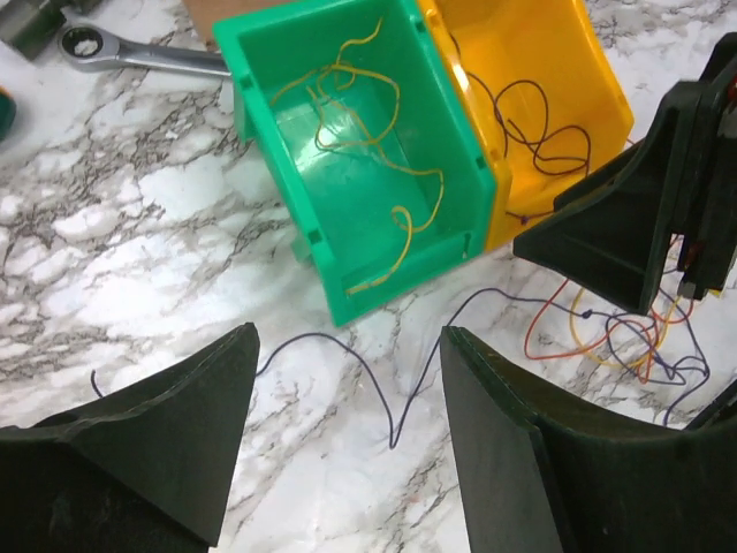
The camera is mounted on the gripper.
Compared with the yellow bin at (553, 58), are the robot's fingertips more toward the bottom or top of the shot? bottom
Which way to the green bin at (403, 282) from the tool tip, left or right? right
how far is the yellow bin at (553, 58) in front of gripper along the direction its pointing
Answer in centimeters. 27.8
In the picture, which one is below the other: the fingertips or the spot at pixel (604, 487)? the spot at pixel (604, 487)
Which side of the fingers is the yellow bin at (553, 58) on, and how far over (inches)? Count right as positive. 5.9
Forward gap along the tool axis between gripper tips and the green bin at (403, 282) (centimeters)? 11.1
